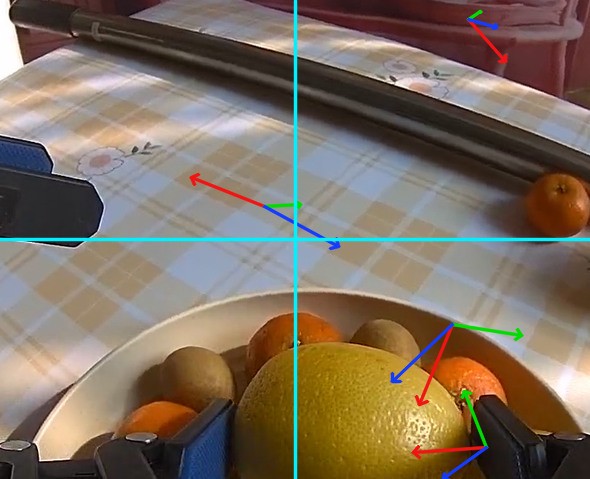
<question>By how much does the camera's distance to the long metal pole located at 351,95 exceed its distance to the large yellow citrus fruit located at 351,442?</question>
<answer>24.6 centimetres.</answer>
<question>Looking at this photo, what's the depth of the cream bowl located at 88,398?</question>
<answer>19.3 centimetres.</answer>
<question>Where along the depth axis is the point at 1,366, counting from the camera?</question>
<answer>23.0 centimetres.</answer>
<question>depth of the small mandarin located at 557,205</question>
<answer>27.2 centimetres.</answer>
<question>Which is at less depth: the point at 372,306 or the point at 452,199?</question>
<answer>The point at 372,306.</answer>
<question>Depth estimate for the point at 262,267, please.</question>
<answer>27.2 centimetres.</answer>
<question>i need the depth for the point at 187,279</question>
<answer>26.7 centimetres.</answer>
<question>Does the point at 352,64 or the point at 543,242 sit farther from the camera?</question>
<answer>The point at 352,64.</answer>
